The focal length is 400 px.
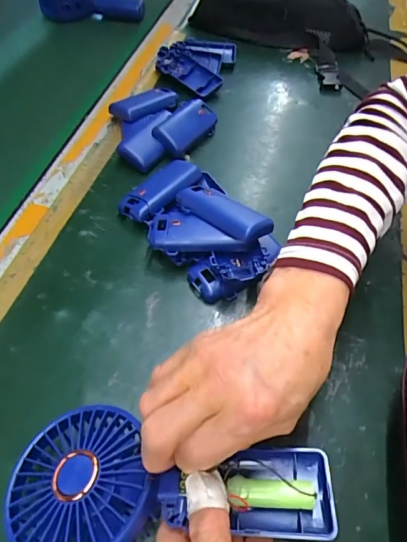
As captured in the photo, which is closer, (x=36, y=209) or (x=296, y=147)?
(x=36, y=209)

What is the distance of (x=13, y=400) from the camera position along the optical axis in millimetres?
303

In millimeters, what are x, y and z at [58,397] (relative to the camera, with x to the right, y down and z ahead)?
(-109, 95, 303)

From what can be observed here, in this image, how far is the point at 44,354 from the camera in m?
0.326

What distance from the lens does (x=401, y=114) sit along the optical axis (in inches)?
10.95

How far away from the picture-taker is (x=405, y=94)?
11.27 inches

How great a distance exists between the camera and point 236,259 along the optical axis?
0.361m

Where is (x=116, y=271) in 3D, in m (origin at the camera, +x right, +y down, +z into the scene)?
(-0.082, 0.000, 0.374)

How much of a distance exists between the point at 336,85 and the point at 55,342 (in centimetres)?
53.0

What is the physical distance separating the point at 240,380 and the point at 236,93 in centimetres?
49.0

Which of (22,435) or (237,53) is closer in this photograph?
(22,435)

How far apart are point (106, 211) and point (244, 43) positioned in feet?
1.515

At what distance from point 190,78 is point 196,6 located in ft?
0.805

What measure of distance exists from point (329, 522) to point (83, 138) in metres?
0.454

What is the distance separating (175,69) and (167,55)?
3.1 cm

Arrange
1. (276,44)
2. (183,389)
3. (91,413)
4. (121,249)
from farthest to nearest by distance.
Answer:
(276,44), (121,249), (91,413), (183,389)

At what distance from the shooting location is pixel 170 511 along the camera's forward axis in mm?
225

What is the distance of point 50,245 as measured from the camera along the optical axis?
1.267ft

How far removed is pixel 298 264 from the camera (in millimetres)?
252

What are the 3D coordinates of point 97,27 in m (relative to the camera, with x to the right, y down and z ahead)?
(-0.209, -0.477, 0.764)

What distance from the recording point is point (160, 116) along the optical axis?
486 mm

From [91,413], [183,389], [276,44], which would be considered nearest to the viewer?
[183,389]

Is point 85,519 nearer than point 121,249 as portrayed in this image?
Yes
